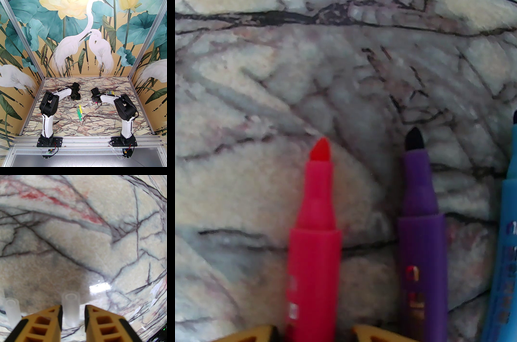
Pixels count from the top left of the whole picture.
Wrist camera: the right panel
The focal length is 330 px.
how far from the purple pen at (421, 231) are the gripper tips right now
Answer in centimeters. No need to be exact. 4 centimeters
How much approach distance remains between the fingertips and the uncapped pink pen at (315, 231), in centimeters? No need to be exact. 1 centimeter
